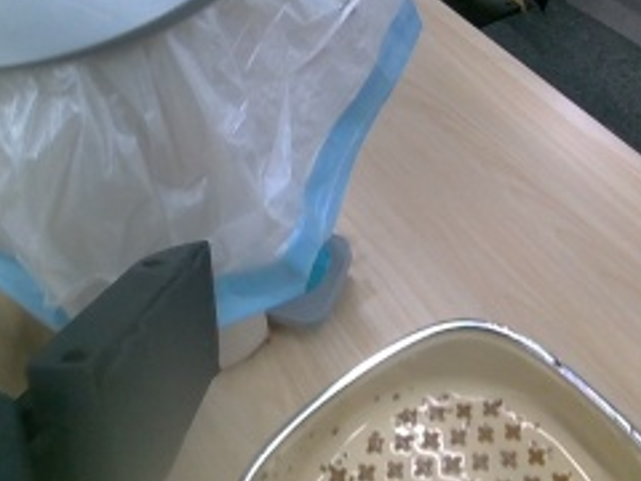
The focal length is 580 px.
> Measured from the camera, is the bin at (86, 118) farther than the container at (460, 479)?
no
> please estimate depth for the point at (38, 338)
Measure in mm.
394 millimetres
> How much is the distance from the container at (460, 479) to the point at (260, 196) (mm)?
132 millimetres
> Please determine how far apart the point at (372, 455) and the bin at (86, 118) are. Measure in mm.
158 millimetres
